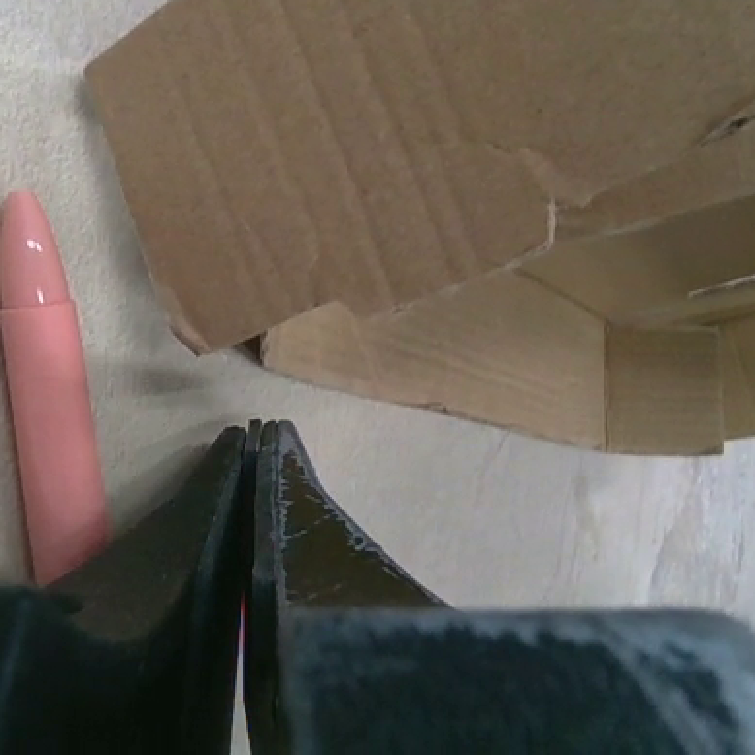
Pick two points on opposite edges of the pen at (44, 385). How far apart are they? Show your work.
Real size ≈ 1.0 cm
Edges: (11, 390), (86, 380)
Apparent size = sqrt((86 - 11)^2 + (390 - 380)^2) = 76 px
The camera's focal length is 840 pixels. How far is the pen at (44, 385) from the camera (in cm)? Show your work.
Depth = focal length * real size / apparent size = 840 * 1.0 / 76 = 11.1 cm
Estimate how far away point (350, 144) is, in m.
0.106
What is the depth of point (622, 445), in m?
0.292
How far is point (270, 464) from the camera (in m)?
0.124
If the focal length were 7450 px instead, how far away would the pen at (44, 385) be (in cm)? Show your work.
Depth = focal length * real size / apparent size = 7450 * 1.0 / 76 = 98.0 cm
